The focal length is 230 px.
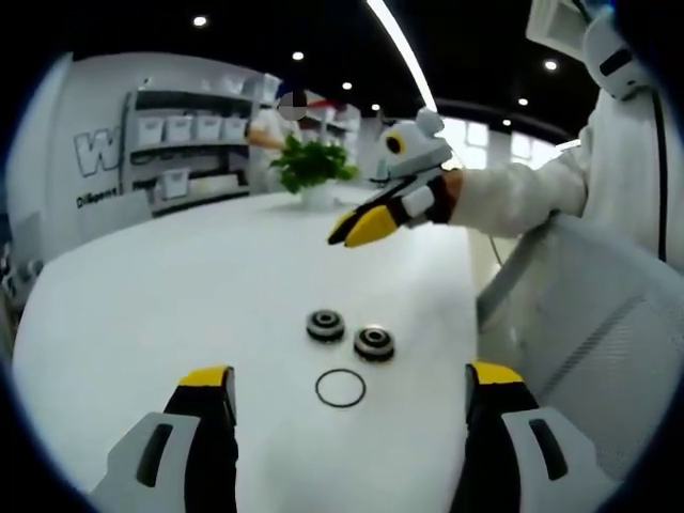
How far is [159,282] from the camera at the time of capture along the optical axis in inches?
11.88

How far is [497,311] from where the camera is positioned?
293 mm

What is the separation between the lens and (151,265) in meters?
0.353

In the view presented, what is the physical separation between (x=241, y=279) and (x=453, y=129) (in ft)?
17.593

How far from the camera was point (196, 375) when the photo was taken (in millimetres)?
77

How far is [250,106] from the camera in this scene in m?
2.019

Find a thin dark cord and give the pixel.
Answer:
(663, 173)

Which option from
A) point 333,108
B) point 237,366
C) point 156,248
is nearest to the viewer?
point 237,366

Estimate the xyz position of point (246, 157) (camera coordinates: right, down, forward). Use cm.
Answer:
(-132.2, -137.5, 258.6)

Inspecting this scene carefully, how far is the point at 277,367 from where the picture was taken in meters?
0.196

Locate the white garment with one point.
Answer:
(631, 192)

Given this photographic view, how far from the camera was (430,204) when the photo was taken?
0.216 m

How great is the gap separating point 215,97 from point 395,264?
2.462 meters

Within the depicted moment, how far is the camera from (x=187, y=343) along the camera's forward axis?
199 millimetres

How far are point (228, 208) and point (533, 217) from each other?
3.367 ft

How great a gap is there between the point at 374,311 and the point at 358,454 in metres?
0.189

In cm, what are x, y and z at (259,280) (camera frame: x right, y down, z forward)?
(-13.9, 3.0, 34.6)

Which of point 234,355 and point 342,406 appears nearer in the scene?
point 342,406

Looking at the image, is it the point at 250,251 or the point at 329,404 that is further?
the point at 250,251
